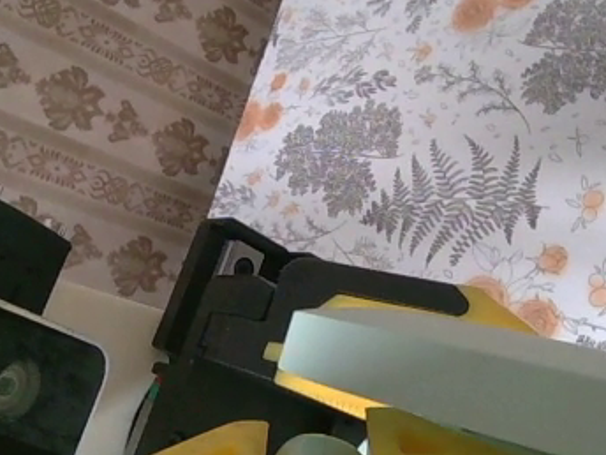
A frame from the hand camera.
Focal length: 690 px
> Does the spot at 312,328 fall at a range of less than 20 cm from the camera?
yep
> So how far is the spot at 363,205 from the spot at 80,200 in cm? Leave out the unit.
32.2
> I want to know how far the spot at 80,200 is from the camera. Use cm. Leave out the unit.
71.9
